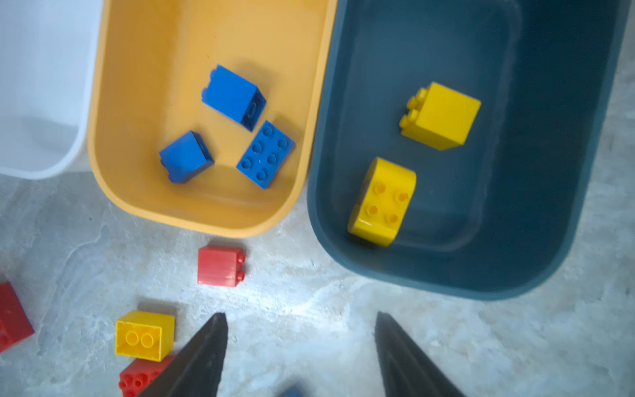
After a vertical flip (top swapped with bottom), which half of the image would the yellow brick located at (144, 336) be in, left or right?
Left.

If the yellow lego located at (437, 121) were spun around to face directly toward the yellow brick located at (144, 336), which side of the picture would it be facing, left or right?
Left.

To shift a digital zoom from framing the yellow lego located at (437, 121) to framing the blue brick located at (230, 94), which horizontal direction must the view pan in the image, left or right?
Left.

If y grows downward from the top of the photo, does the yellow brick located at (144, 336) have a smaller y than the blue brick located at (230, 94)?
No.

